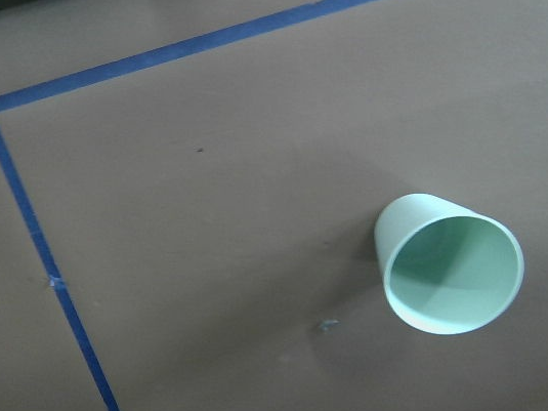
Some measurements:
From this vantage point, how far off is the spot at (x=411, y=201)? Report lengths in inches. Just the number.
12.7
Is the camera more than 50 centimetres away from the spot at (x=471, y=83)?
No.
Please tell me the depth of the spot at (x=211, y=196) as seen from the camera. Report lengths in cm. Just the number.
34.4
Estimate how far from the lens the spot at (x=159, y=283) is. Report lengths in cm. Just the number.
36.2
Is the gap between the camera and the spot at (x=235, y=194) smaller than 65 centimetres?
Yes.
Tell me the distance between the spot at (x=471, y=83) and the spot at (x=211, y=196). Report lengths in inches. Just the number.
7.6
